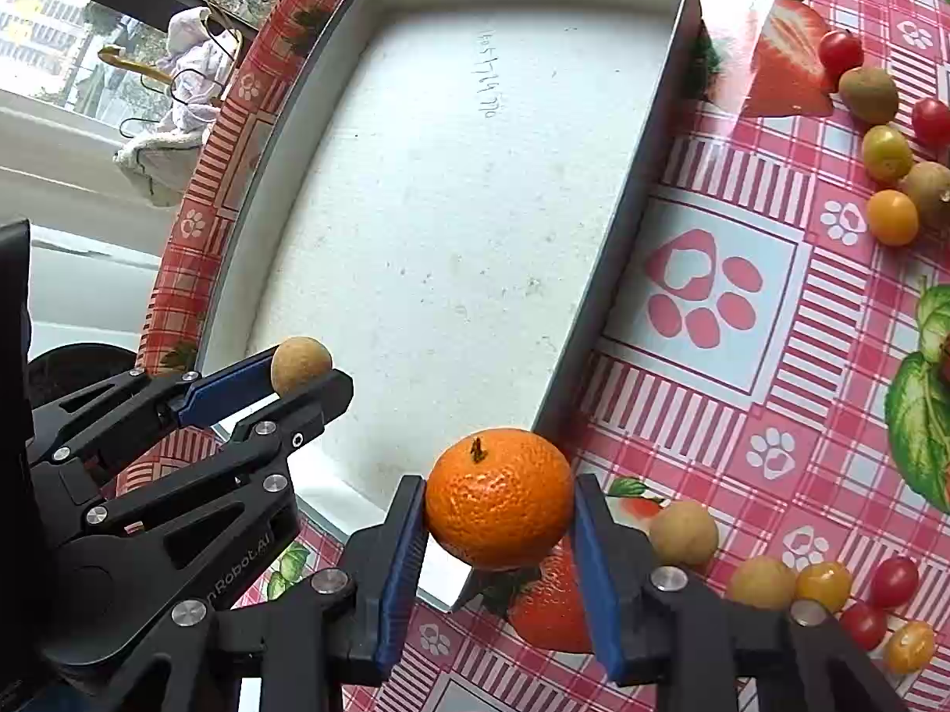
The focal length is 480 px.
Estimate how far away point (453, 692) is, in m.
0.205
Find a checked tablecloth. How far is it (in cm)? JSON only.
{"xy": [782, 384], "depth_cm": 15.2}
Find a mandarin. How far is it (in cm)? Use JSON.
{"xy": [499, 497], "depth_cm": 10.2}
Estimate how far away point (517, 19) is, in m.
0.204
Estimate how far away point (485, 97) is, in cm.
21.0
